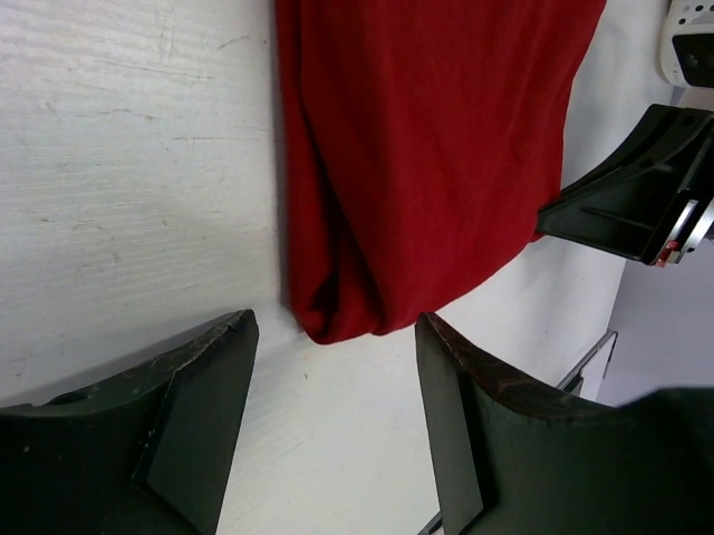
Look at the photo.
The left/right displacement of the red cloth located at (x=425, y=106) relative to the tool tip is 3.4 cm to the right.
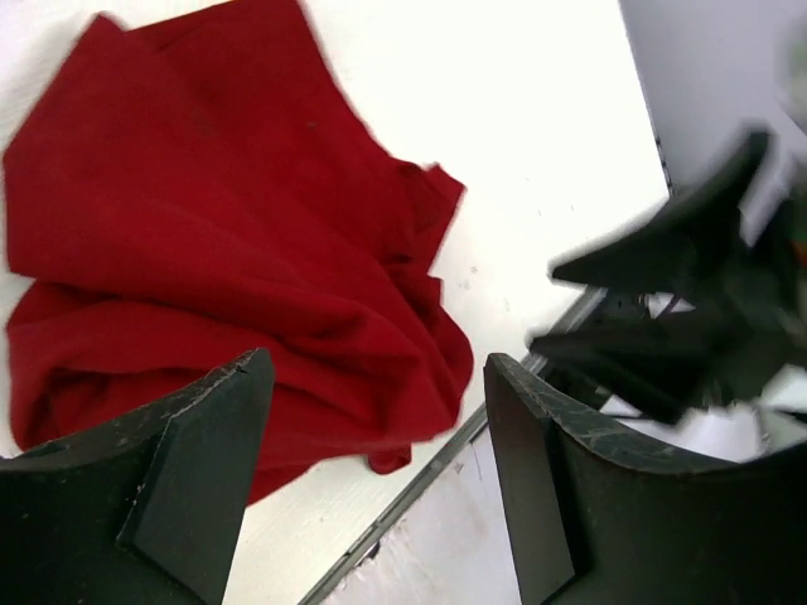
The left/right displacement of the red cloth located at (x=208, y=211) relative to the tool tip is 8.0 cm to the left.
